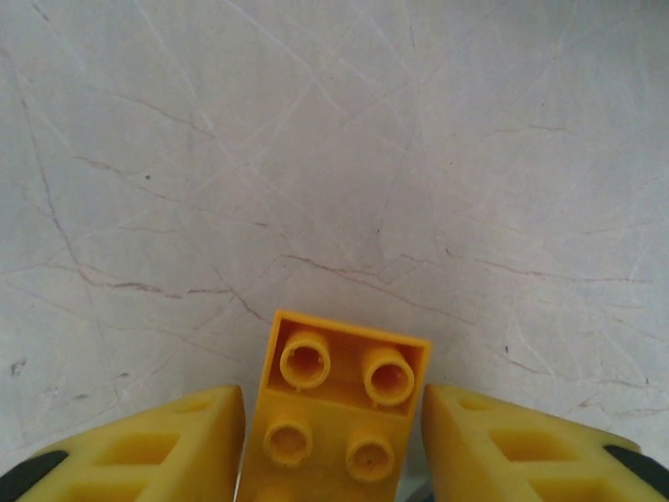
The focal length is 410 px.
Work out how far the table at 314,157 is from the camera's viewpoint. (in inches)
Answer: 3.8 inches
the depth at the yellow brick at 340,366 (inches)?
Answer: 3.3 inches
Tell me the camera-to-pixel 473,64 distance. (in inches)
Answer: 3.7 inches
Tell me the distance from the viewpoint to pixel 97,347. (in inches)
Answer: 3.9 inches
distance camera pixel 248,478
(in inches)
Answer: 3.3 inches
